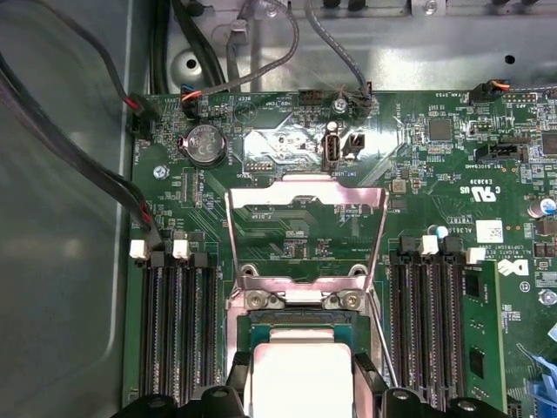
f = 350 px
Query: The socket at (432, 314) — depth?
Result: 7 in from the camera.
Query: Which is farther out, the spot at pixel (36, 86) or the spot at pixel (94, 153)?
Result: The spot at pixel (94, 153), I'd say.
Query: In this image, which is closer: the spot at pixel (179, 292) or the spot at pixel (417, 400)?
Result: The closer one is the spot at pixel (417, 400).
Query: What's the range from the camera to the spot at pixel (446, 106)?
Result: Around 7 in.
Query: Give me the range from the camera to the spot at pixel (350, 85).
Result: That's 8 in.
